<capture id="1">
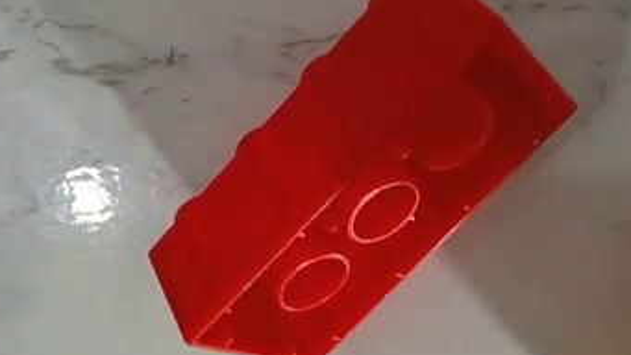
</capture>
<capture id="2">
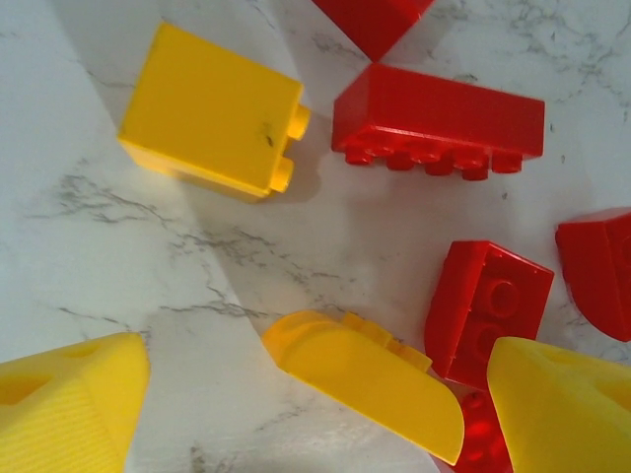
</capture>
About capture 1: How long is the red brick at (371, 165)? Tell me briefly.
About 63 mm.
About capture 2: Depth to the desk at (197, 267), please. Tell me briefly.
Maybe 124 mm.
